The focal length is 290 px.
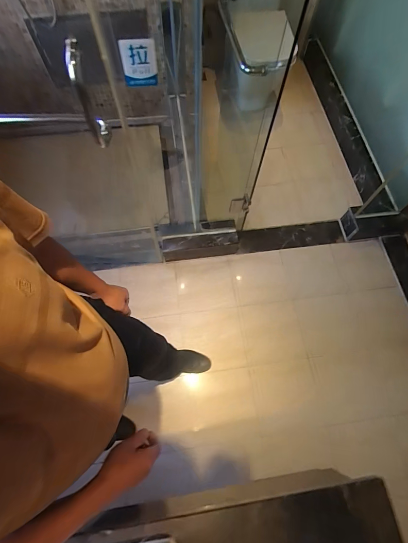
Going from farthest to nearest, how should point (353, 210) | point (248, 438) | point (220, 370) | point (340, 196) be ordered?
1. point (340, 196)
2. point (353, 210)
3. point (220, 370)
4. point (248, 438)

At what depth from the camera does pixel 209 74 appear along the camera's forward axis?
1.995m

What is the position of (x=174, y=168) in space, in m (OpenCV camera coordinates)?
(-0.180, -0.638, 1.786)

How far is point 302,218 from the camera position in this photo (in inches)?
65.73

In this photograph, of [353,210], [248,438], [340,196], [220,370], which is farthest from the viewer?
[340,196]

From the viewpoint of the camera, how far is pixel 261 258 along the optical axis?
159.0 cm

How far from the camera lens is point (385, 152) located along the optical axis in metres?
1.537

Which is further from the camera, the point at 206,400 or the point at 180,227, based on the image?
the point at 180,227

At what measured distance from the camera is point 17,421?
24.9 cm

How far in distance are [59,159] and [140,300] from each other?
1127 millimetres

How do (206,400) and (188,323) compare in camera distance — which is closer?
(206,400)

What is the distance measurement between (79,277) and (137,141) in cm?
147.3

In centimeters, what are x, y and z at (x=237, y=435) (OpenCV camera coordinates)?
(14.4, 71.0, 126.1)

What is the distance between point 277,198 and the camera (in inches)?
66.58

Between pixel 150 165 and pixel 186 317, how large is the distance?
100.9 centimetres

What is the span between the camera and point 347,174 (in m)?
1.755

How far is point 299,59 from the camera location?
183.8 cm

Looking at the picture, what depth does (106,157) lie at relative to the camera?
73.50 inches

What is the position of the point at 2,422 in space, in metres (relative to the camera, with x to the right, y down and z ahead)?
(-0.160, 0.120, 0.232)

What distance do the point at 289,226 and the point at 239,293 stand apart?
50.1 centimetres

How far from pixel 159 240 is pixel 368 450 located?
1.386 m

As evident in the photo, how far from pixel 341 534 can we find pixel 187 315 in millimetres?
993
